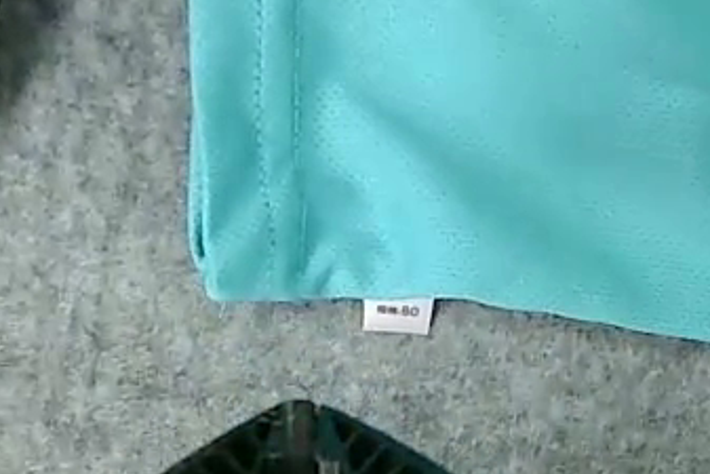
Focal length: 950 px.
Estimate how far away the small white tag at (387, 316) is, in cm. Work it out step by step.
Physical size ≈ 1.5 cm
Edge pixels: (363, 316), (432, 316)
Size in the image = 432 − 363 = 69 px
Distance = focal length × physical size ÷ size in the image = 950 × 1.5 ÷ 69 = 20.7 cm
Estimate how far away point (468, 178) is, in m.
0.189
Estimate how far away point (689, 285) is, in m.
0.196
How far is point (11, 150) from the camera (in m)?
0.189
